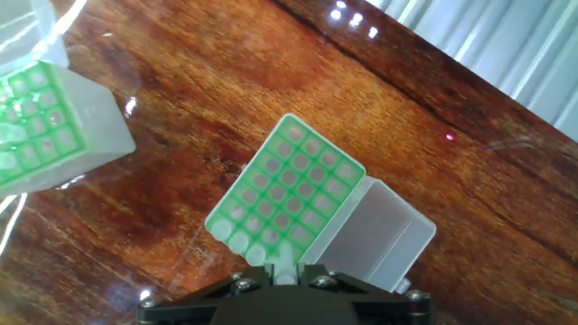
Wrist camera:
Checking: how far is the point at <545, 23> from my camera right now? A rough figure will do.
Approx. 444 millimetres
What is the direct line distance between the point at <435, 19> and the point at <487, 72>? A rough figure will do.
Approx. 79 millimetres
What distance is the point at <389, 57> from the camera at? A rough figure will do.
Approx. 428 millimetres
Determine whether the point at <529, 87> is positioned at a distance of less than 300 millimetres from the camera.
No
What's the distance from my viewpoint to the point at <435, 19>? A rough figure will do.
Approx. 441 millimetres
How far off is the point at <391, 59> from whoever took this picture? A rough figure will do.
Approx. 428 millimetres
Need depth of the point at <487, 72> from the camera. A rough figure will do.
Approx. 438 millimetres
